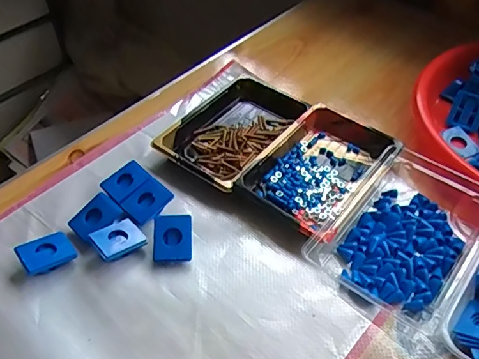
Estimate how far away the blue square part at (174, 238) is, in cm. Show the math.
Opposite edges: (172, 214), (172, 262)
Physical size ~ 4.3 cm
Size in the image = 262 - 214 = 48 px
Focal length ~ 460 px
Distance from the camera = focal length * physical size / size in the image = 460 * 4.3 / 48 = 41.2 cm
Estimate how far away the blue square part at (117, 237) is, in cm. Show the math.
Opposite edges: (96, 249), (140, 229)
Physical size ~ 4.4 cm
Size in the image = sqrt((140 - 96)**2 + (249 - 229)**2) = 48 px
Distance from the camera = focal length * physical size / size in the image = 460 * 4.4 / 48 = 42.2 cm
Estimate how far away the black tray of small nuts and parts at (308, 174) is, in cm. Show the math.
Opposite edges: (379, 131), (300, 230)
Physical size ~ 13.1 cm
Size in the image = sqrt((379 - 300)**2 + (230 - 131)**2) = 127 px
Distance from the camera = focal length * physical size / size in the image = 460 * 13.1 / 127 = 47.4 cm
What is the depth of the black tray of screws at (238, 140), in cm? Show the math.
Opposite edges: (151, 145), (309, 105)
Physical size ~ 18.3 cm
Size in the image = sqrt((309 - 151)**2 + (145 - 105)**2) = 163 px
Distance from the camera = focal length * physical size / size in the image = 460 * 18.3 / 163 = 51.6 cm
